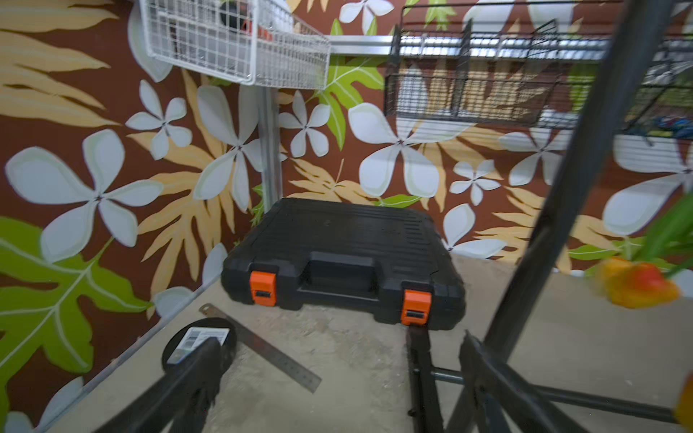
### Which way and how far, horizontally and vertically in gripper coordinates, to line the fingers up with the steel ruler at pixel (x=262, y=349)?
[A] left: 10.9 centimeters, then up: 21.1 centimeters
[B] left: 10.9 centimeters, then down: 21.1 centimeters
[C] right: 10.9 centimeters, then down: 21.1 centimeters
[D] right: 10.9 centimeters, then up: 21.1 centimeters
B

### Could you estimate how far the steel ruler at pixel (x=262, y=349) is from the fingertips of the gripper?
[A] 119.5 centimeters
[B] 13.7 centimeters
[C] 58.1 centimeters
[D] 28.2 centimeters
D

